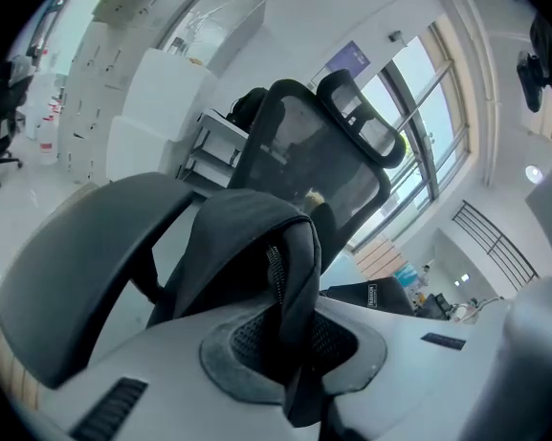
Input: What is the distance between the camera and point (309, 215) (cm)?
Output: 43.4
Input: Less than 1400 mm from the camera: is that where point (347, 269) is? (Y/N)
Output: N.
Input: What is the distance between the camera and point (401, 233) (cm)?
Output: 299.0
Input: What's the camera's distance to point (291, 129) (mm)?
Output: 343
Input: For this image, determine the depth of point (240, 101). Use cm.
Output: 81.0
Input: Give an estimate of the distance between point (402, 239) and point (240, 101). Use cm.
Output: 426.0
